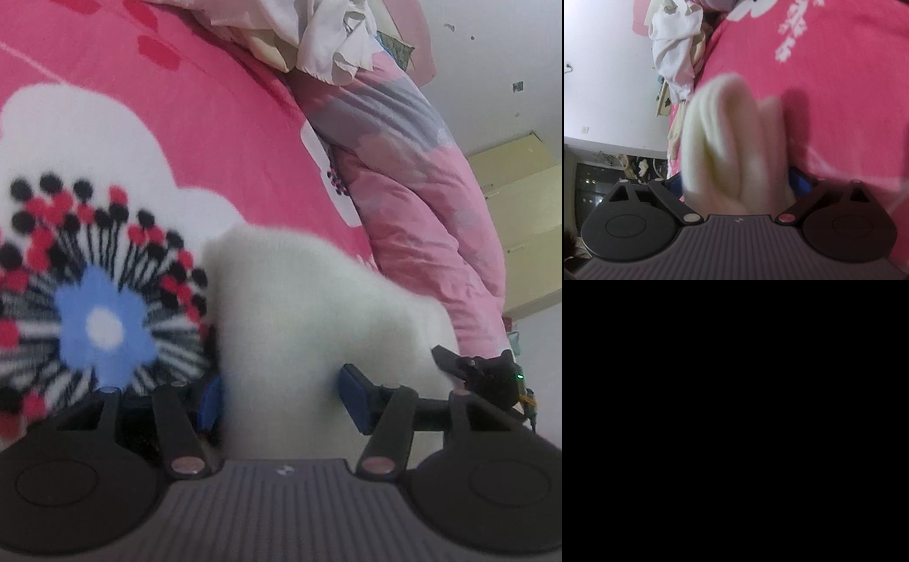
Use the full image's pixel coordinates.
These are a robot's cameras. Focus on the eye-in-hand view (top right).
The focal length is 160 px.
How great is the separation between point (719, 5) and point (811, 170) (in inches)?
14.79

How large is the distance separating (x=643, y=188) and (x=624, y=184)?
0.01m

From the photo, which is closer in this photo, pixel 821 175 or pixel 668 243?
pixel 668 243

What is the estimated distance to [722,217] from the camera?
60 millimetres

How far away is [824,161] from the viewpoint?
0.370ft

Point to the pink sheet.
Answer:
(833,75)

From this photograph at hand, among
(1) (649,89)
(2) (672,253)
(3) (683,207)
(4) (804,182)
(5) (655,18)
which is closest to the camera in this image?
(2) (672,253)

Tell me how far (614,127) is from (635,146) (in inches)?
13.34

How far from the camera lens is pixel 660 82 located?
141.3cm

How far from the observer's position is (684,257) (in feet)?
0.12

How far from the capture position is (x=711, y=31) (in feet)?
1.26

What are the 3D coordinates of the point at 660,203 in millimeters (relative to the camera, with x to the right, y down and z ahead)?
(-40, 31, 68)

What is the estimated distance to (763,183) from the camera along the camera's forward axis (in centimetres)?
11.6

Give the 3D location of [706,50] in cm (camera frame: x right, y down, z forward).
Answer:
(-9.5, -26.1, 40.2)

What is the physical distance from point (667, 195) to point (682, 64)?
43.2 centimetres

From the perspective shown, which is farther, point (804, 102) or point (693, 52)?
point (693, 52)

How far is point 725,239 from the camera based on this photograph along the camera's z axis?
4.8cm

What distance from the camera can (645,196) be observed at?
0.08m
